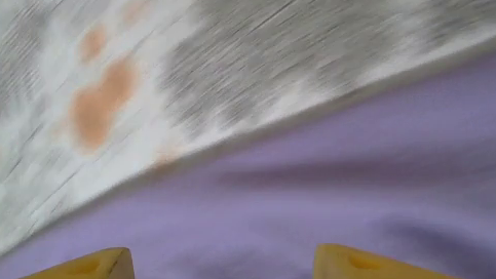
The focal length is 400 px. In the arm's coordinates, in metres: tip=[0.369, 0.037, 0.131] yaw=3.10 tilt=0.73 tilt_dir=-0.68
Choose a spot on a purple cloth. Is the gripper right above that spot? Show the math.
Purple cloth: pixel (424, 175)
Going straight down, the gripper lands at: (366, 179)
Offset right in the picture ≈ 0.025 m
Offset up in the picture ≈ 0.004 m
Picture right, in the arm's axes = (cos(yaw), sin(yaw)) = (cos(3.10), sin(3.10)) = (-0.999, 0.042)
Picture up, in the arm's axes = (-sin(yaw), cos(yaw)) = (-0.042, -0.999)
Move = offset right * picture right + offset up * picture up = 0.025 * (-0.999, 0.042) + 0.004 * (-0.042, -0.999) = (-0.025, -0.003) m
Goal = tip + move = (0.369, 0.037) + (-0.025, -0.003) = (0.344, 0.034) m
Length of the move = sqrt((-0.025)^2 + (-0.003)^2) = 0.025 m
Lined up (within 0.02 m)? 0.025 >= 0.02, so no
